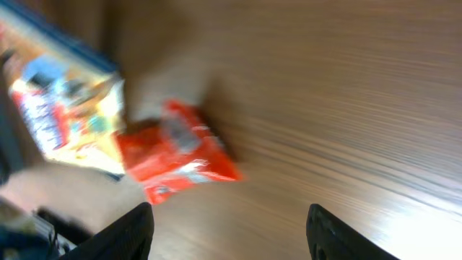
the red pack sideways correction: Left 5.4 cm.
forward reach from the fingertips to the red pack: 12.9 cm.
